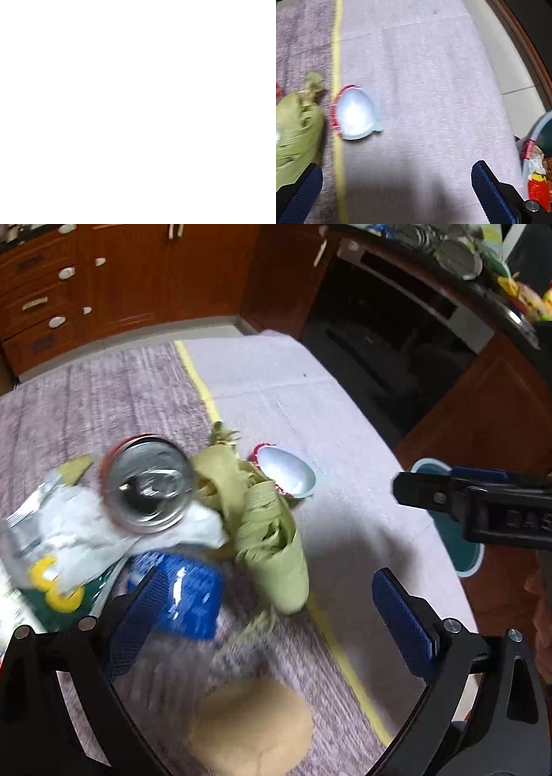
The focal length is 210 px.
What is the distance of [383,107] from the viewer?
246mm

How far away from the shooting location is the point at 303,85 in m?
0.26

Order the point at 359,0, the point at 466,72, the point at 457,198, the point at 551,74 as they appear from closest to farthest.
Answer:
the point at 457,198 < the point at 466,72 < the point at 359,0 < the point at 551,74

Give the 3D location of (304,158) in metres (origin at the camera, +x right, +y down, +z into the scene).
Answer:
(-0.100, 0.044, 0.166)

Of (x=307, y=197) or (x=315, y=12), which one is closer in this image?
(x=307, y=197)

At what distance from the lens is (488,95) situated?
24.4cm

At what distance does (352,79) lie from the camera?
0.859 ft

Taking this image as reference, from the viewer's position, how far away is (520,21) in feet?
2.43

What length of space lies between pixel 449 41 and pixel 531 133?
0.18 meters

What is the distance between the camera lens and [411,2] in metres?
0.31

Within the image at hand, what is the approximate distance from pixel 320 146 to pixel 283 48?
0.20 meters

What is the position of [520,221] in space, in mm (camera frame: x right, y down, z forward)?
(42, 42, 64)

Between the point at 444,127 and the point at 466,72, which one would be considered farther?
the point at 466,72

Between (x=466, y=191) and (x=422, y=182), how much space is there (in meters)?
0.05

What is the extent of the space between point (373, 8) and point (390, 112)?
0.19 m

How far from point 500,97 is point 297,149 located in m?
0.23

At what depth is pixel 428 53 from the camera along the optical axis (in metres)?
0.27

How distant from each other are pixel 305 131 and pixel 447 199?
16.3 centimetres

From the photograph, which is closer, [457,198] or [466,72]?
[457,198]

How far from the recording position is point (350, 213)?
0.20m

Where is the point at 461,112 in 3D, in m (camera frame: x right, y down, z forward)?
(0.056, 0.000, 0.239)

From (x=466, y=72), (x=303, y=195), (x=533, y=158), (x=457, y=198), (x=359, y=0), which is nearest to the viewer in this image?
(x=303, y=195)

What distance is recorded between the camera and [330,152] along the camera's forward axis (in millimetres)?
229
